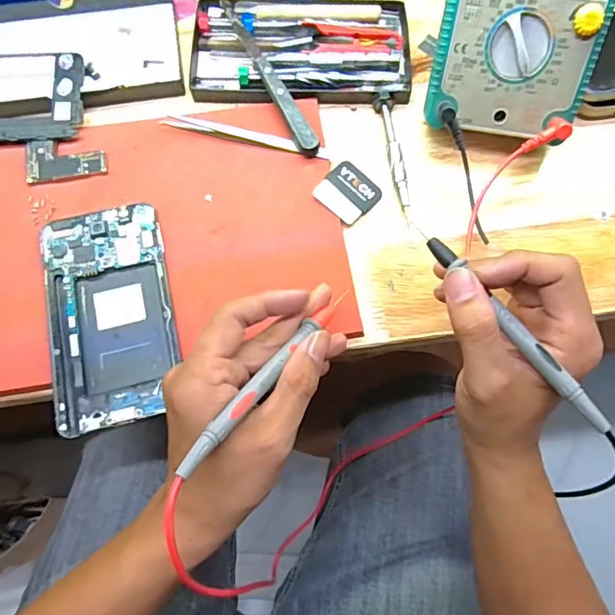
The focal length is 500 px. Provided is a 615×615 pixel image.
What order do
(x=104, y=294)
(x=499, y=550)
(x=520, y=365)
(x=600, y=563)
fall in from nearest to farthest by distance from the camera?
(x=520, y=365)
(x=499, y=550)
(x=104, y=294)
(x=600, y=563)

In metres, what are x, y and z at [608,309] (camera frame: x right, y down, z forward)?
(0.214, 0.001, 0.343)

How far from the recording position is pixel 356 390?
0.540 meters

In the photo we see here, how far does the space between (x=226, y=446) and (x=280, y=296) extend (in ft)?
0.268

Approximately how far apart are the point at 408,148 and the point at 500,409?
225 mm

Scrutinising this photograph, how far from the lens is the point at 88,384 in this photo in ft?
1.029

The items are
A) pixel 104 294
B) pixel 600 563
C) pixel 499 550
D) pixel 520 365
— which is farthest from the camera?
pixel 600 563

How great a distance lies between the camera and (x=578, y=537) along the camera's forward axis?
0.981 metres

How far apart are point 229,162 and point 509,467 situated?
28.0 cm

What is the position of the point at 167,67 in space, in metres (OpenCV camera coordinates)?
(-0.112, -0.193, 0.405)

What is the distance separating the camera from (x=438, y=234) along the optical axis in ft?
1.178

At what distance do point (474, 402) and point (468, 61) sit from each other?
0.235 metres

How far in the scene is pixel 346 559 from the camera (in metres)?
0.455

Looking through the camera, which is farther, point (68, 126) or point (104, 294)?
point (68, 126)

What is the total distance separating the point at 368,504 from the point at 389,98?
1.179ft

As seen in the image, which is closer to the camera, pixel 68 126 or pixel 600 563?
pixel 68 126

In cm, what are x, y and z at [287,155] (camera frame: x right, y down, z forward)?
(-1.5, -11.4, 37.5)

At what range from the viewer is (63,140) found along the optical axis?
38.0 centimetres

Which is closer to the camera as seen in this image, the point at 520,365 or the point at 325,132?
the point at 520,365

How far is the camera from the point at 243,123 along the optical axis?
15.04 inches

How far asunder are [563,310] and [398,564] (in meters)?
0.299

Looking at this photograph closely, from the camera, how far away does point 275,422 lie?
250mm

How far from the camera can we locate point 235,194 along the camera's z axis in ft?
1.194
